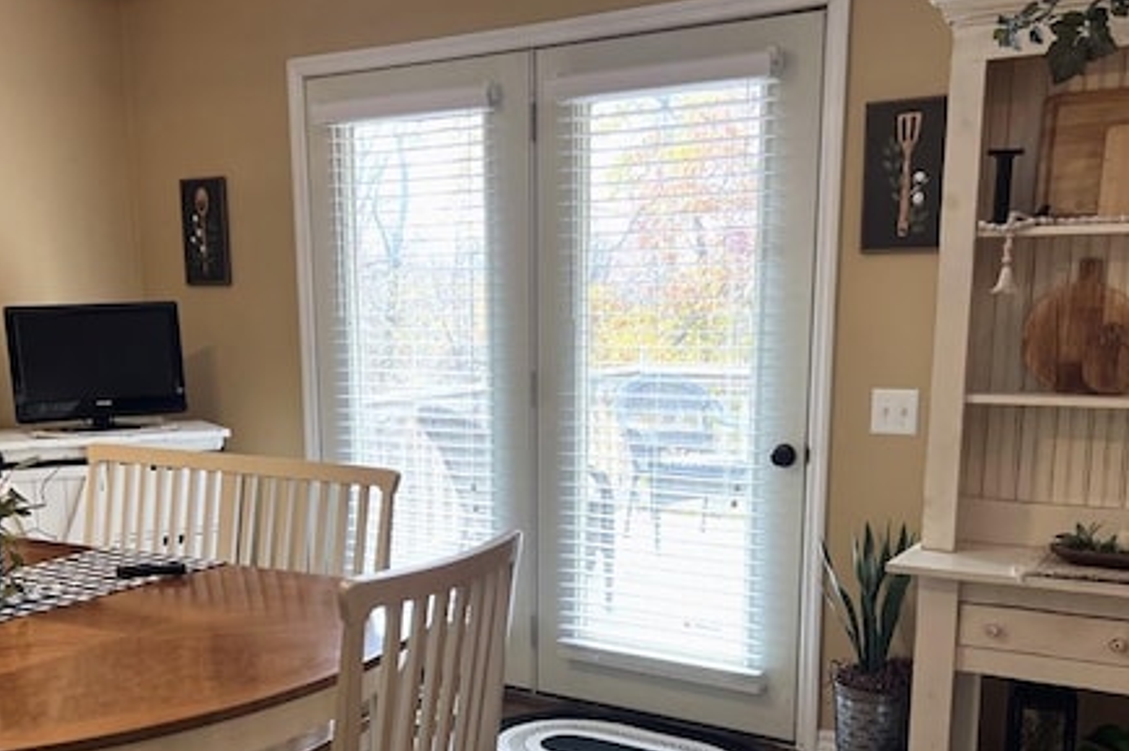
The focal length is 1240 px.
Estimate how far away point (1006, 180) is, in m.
2.896
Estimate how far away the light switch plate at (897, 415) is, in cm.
331.6
